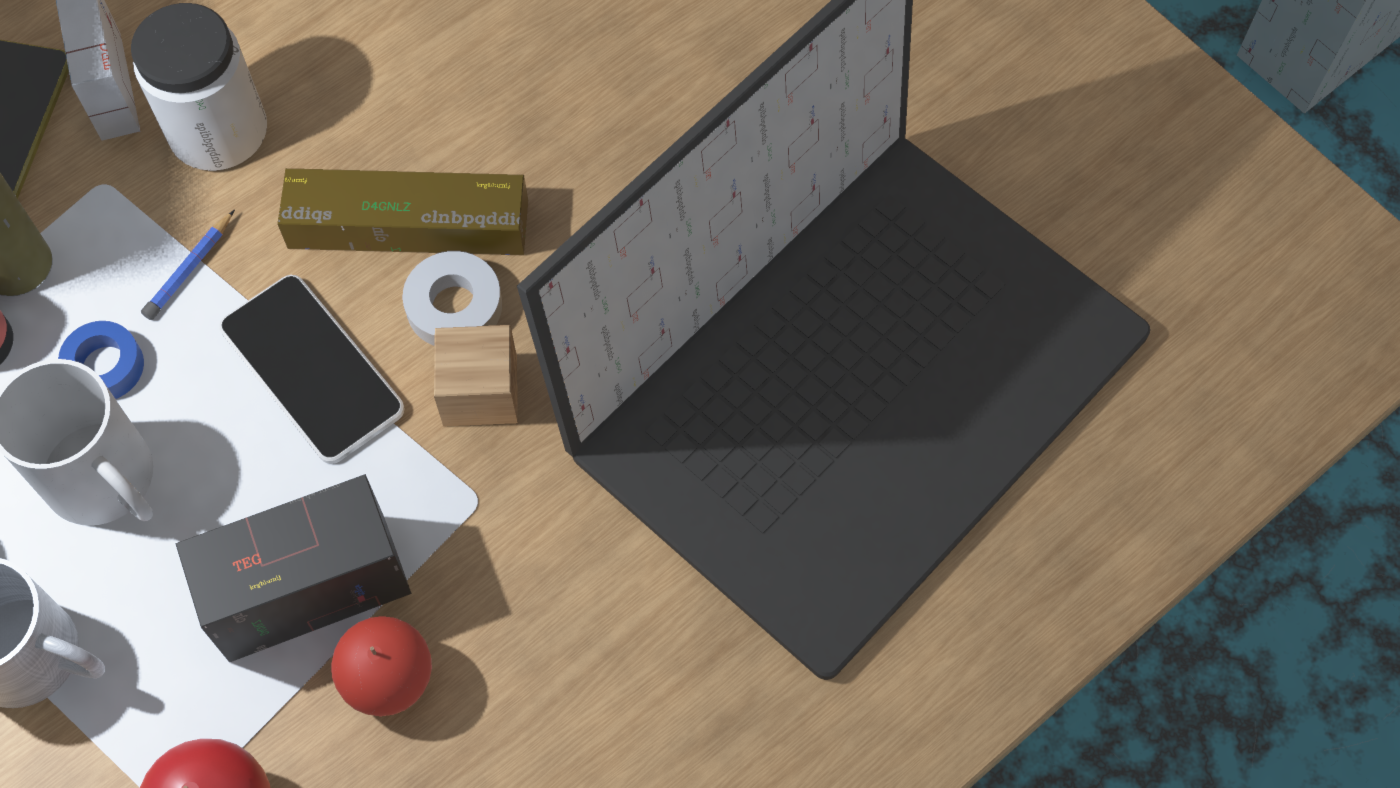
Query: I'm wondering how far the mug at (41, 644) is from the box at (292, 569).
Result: 16 cm
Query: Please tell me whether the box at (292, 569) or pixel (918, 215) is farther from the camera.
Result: pixel (918, 215)
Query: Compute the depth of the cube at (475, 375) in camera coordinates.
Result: 125 cm
